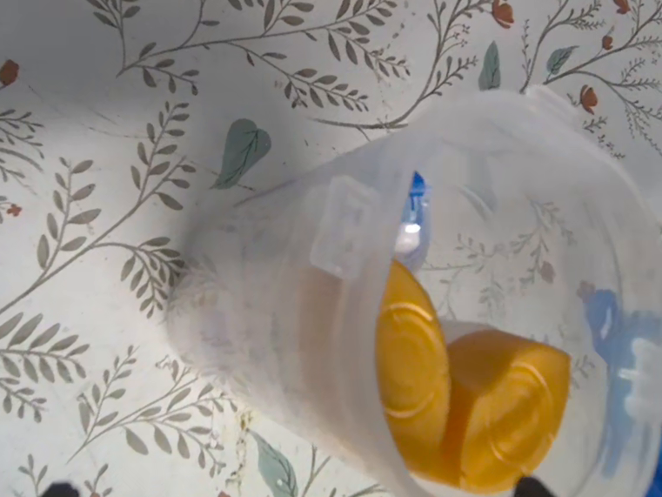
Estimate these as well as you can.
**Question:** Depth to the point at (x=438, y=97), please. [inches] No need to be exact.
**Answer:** 11 inches from the camera.

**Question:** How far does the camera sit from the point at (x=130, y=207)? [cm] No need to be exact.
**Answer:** Roughly 21 centimetres from the viewpoint.

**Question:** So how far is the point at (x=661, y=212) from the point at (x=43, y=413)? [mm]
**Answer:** The distance is about 348 millimetres.

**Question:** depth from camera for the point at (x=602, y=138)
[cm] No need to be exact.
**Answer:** Its depth is about 35 centimetres.

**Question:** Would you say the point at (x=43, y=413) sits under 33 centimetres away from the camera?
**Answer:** yes

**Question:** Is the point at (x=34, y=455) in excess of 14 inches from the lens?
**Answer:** no

